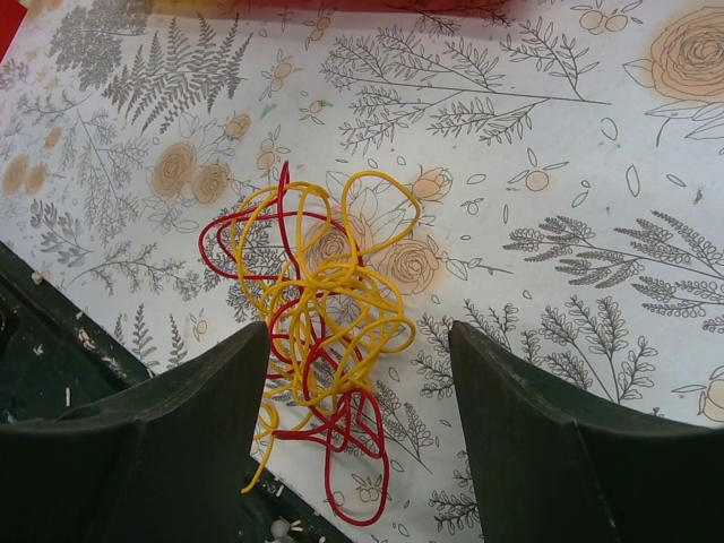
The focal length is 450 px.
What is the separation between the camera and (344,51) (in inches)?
9.91

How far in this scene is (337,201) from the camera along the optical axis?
0.747 feet

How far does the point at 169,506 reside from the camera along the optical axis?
0.074m

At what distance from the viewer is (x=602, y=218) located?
0.555 feet

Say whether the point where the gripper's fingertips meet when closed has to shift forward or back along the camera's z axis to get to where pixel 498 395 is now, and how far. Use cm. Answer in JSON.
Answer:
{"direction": "back", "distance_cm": 5.2}

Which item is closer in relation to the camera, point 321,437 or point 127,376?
point 321,437

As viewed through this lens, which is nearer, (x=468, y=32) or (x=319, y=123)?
(x=468, y=32)

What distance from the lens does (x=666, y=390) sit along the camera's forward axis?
5.78 inches

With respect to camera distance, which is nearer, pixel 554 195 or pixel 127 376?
pixel 554 195

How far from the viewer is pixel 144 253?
11.27 inches

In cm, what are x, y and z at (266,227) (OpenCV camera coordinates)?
(-5.3, -2.7, 24.5)

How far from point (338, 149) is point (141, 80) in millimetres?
208

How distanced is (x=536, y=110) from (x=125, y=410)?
190 millimetres

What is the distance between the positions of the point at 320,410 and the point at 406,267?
0.239 ft

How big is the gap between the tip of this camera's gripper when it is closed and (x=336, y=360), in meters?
0.060

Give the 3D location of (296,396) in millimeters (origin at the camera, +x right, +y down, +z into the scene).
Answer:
(-28, 50, 187)

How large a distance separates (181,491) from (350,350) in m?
0.111

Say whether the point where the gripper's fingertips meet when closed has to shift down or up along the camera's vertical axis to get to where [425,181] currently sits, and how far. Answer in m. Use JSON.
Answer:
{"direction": "up", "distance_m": 0.063}

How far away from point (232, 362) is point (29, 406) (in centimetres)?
29.0

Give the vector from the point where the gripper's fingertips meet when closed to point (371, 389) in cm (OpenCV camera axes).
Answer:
(0.5, 2.9, 4.0)

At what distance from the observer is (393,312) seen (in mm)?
192

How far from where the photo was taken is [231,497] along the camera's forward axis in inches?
4.24

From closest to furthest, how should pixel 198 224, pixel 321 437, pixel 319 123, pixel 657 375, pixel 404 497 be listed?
1. pixel 657 375
2. pixel 404 497
3. pixel 321 437
4. pixel 319 123
5. pixel 198 224

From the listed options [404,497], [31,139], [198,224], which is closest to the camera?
[404,497]

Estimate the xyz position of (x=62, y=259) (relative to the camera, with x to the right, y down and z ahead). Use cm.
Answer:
(-22.3, -1.3, 32.8)

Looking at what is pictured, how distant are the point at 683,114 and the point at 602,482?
0.167m

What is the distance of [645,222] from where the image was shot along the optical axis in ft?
0.532
